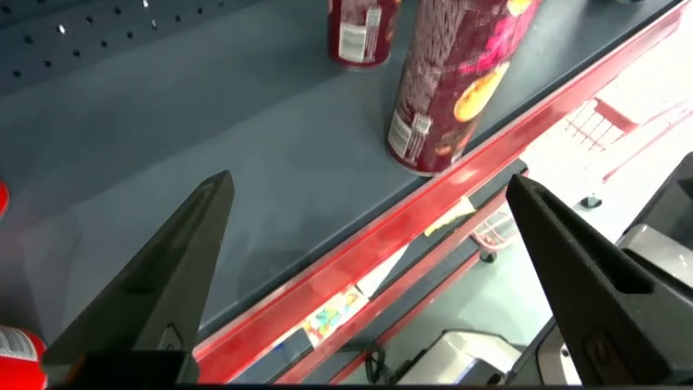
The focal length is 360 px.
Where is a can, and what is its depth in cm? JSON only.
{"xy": [470, 31], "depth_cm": 19.4}
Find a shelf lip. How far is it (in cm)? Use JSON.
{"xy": [242, 341], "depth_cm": 23.3}
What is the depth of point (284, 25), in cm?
38.7
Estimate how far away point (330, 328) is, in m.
0.617
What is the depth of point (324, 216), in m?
0.269
